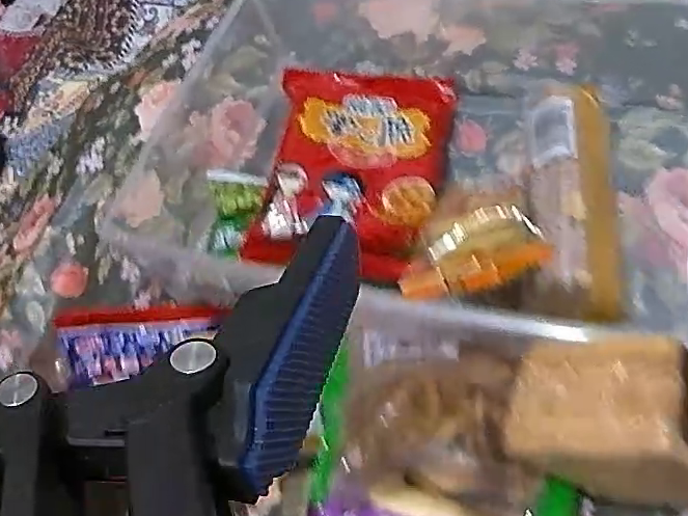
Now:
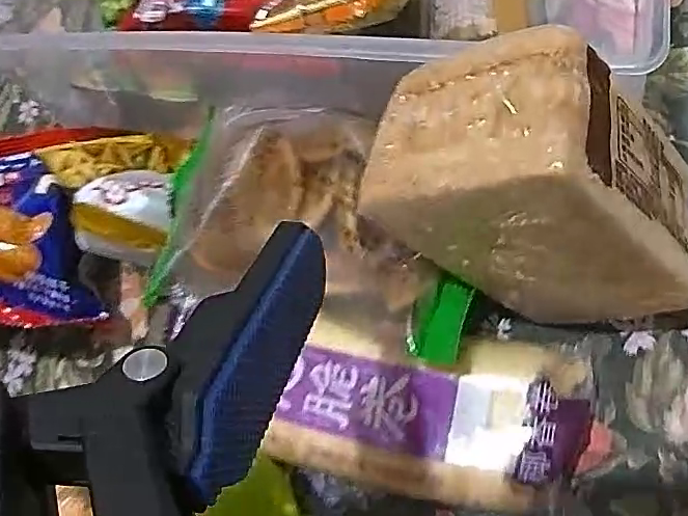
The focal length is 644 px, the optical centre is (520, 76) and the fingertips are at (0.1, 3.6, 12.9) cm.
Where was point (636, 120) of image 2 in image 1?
out of view
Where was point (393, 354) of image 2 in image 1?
out of view
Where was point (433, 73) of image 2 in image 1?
[562, 352]
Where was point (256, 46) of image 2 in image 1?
[406, 306]
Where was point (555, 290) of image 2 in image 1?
[636, 491]
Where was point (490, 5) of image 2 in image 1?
[587, 261]
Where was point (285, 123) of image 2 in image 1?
[428, 366]
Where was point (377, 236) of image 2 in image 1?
[511, 460]
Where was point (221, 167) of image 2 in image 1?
[378, 403]
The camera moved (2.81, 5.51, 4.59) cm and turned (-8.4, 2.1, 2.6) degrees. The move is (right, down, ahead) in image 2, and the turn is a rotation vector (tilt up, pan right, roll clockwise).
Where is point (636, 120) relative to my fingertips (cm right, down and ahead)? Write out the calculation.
Match in image 1: out of view, so can't triangulate
Depth by eye ≈ 13.6 cm
Right of the camera = (x - centre x) · depth / focal length = (636 - 520) · 13.6 / 644 = 2.4 cm
Down from the camera = (y - centre y) · depth / focal length = (120 - 76) · 13.6 / 644 = 0.9 cm
From the fingertips = (right, down, depth) - fingertips = (2.4, 0.9, 13.6) - (0.1, 3.6, 12.9) = (2.3, -2.7, 0.7) cm
Between the fingers? no
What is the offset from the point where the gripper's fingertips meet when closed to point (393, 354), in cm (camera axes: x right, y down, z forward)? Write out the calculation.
Match in image 1: out of view, so can't triangulate
Depth by eye ≈ 14.4 cm
Right of the camera ≈ -3.1 cm
Down from the camera ≈ 6.8 cm
From the fingertips = (right, down, depth) - fingertips = (-3.1, 6.8, 14.4) - (0.1, 3.6, 12.9) = (-3.2, 3.2, 1.5) cm
Between the fingers? no
